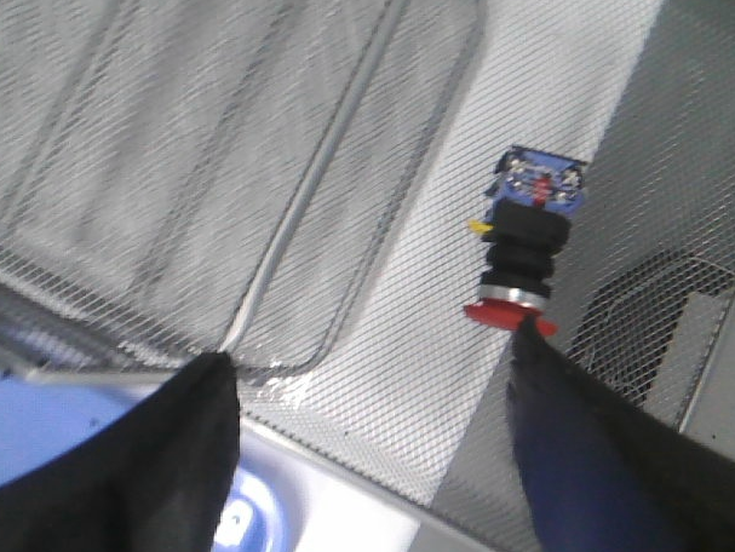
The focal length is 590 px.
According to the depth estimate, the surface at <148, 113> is 0.372m from the camera.
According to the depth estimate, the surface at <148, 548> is 0.078m from the camera.
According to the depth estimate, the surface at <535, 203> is 0.236m from the camera.
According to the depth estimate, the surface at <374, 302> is 0.361m from the camera.
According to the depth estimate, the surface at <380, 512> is 0.354m from the camera.
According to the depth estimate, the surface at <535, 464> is 0.106m from the camera.
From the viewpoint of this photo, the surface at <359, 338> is 0.362m away.
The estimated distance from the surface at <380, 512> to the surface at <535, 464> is 0.271m.
